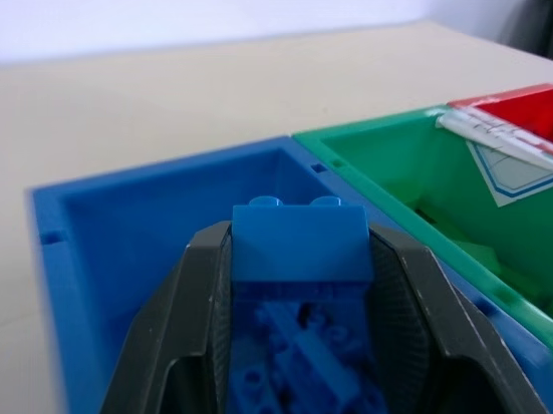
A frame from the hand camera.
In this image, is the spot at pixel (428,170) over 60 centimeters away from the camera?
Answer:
no
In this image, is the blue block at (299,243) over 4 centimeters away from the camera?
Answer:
yes
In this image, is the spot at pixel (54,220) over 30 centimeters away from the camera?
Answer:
no
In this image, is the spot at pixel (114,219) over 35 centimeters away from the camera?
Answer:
no
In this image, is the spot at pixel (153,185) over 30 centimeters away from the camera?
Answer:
no
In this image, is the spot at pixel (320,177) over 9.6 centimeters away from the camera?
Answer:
yes
